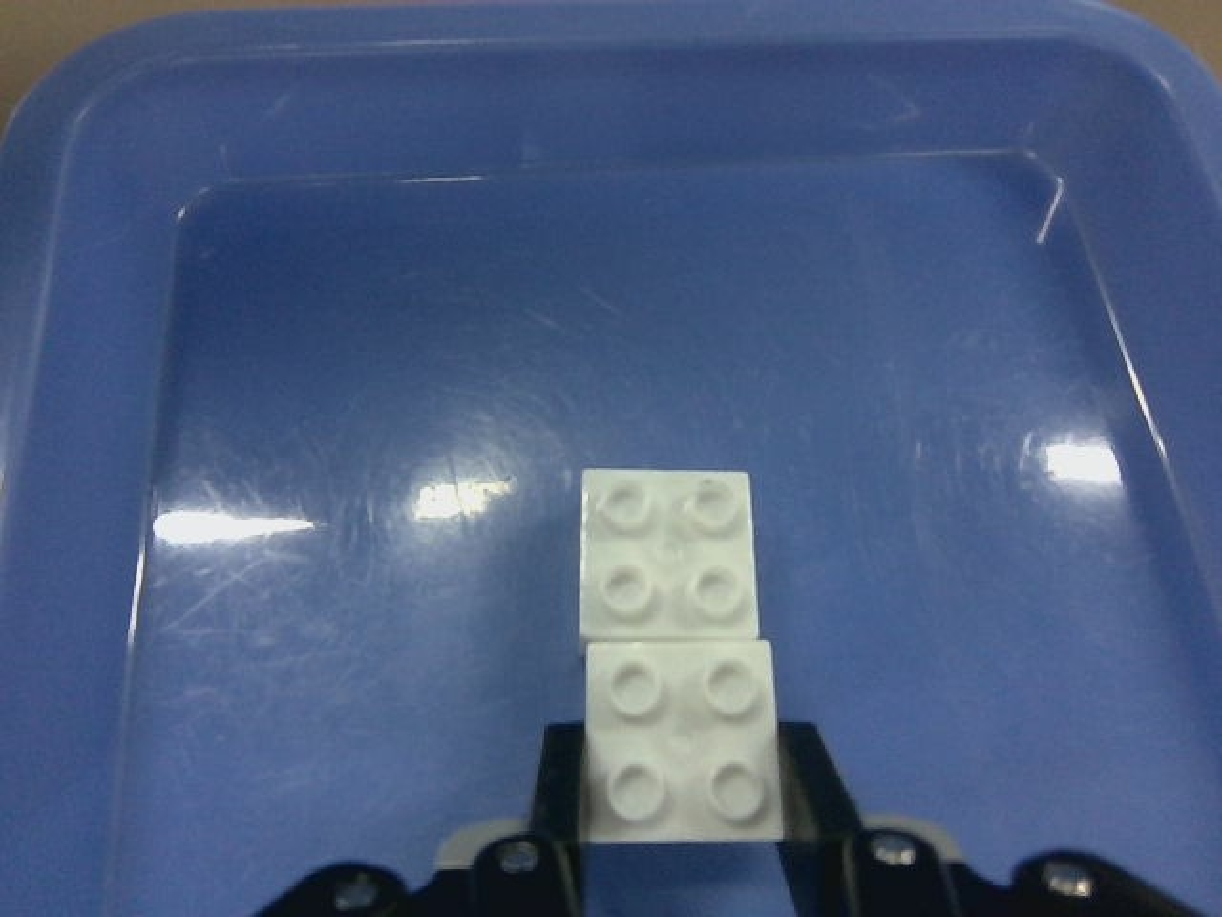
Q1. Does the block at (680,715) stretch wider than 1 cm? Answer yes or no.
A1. yes

